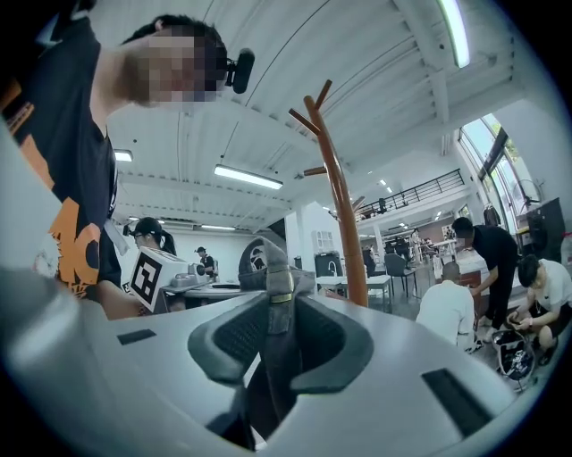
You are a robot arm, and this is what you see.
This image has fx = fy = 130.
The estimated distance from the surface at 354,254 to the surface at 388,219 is 6.25 m.
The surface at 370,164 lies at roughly 2.10 m from the camera.
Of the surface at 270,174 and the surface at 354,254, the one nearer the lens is the surface at 354,254.
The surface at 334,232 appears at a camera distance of 4.24 m.
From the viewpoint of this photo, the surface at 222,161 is 2.03 m away.
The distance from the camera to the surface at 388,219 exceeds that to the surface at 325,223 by 0.82 m.
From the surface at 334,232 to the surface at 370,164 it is 2.52 m.
